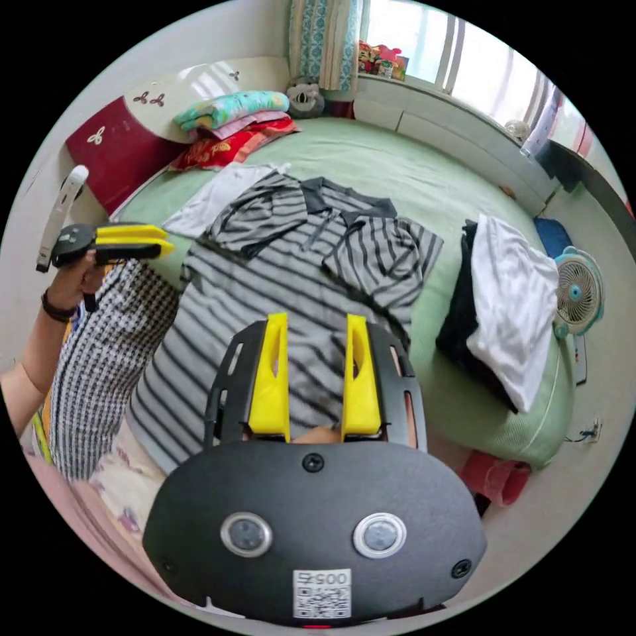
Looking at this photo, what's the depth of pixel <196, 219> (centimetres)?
43.1 centimetres.

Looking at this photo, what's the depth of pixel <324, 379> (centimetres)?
29.2 centimetres.

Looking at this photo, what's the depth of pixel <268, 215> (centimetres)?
42.7 centimetres.

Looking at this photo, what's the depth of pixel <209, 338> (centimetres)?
31.5 centimetres.

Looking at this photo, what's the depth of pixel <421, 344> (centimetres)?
32.1 centimetres.

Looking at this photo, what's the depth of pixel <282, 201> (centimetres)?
43.9 centimetres.

